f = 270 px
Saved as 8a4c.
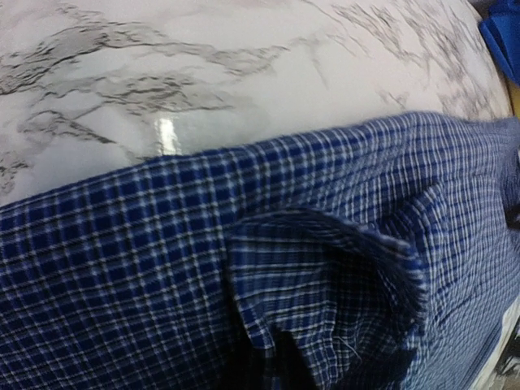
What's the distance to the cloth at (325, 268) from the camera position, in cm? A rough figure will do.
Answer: 10 cm
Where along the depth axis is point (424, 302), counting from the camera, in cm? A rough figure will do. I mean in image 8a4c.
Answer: 9 cm
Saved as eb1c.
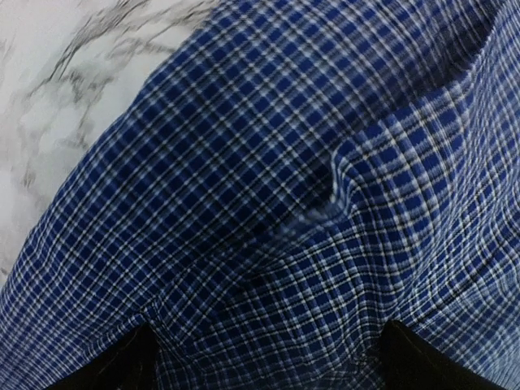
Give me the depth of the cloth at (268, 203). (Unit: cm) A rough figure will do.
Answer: 8 cm
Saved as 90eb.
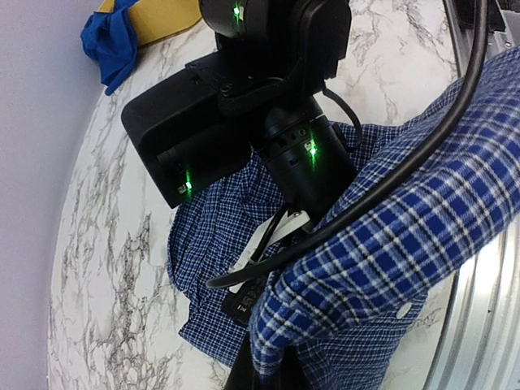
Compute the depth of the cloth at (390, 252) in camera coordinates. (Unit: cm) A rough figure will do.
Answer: 7 cm
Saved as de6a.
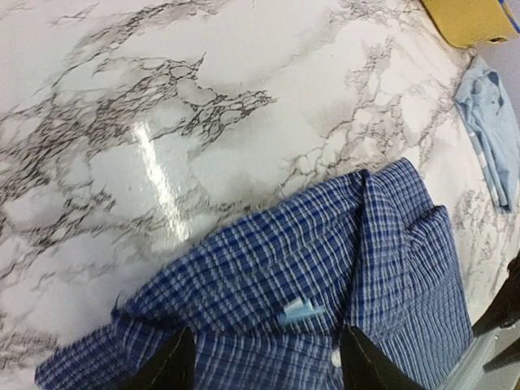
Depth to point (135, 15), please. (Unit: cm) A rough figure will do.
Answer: 14 cm
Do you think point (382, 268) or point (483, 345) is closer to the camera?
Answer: point (382, 268)
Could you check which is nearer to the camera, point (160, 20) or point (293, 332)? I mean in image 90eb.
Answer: point (293, 332)
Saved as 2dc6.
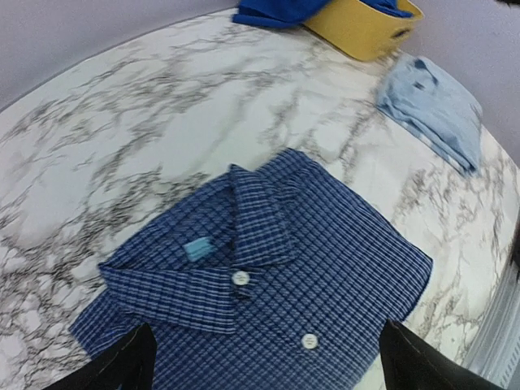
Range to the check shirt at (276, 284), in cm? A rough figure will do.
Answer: 22 cm
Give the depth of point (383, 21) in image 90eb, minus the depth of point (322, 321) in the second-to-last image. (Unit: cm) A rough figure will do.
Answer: 15 cm
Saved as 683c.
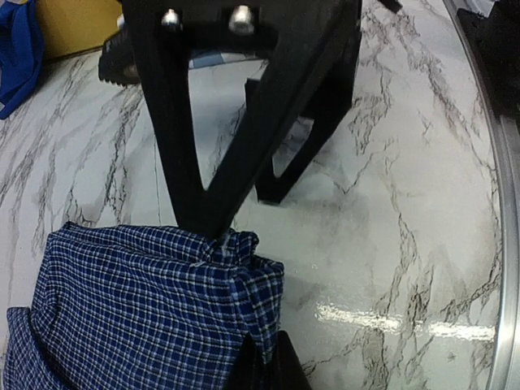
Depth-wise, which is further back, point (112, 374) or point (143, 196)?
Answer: point (143, 196)
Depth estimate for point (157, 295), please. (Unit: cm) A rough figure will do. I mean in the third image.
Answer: 34 cm
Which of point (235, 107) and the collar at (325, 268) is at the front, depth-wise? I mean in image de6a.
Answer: the collar at (325, 268)
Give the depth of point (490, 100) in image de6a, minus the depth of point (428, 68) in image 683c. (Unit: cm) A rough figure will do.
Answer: 11 cm
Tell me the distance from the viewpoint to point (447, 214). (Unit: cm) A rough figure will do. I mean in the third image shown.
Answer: 6 cm
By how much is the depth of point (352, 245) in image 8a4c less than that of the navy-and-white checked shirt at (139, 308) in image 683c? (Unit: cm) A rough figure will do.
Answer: 6 cm
